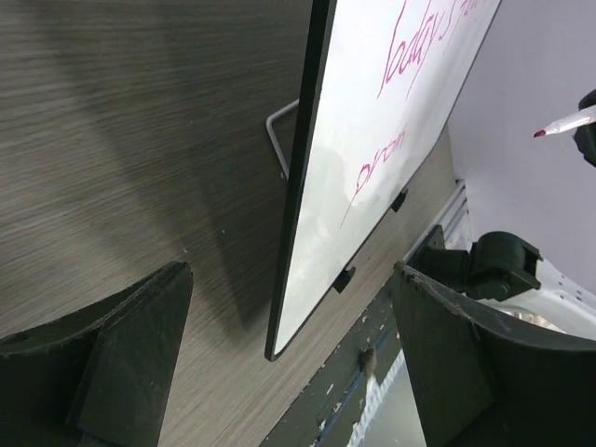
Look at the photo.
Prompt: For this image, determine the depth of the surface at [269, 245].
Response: roughly 30.0 centimetres

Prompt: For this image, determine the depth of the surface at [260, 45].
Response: roughly 29.4 centimetres

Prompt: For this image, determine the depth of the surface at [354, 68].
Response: roughly 13.8 centimetres

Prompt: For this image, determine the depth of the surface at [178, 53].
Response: roughly 23.5 centimetres

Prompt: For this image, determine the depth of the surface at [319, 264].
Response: roughly 24.6 centimetres

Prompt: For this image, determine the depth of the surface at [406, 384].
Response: roughly 52.1 centimetres

